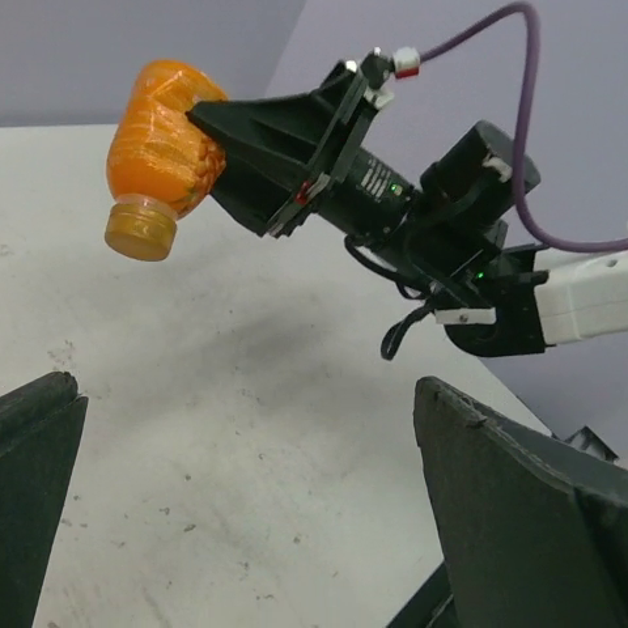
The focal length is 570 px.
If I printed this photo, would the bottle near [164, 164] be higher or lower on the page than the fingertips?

Higher

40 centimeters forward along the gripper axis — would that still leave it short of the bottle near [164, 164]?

No

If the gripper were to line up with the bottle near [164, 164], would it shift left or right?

Left

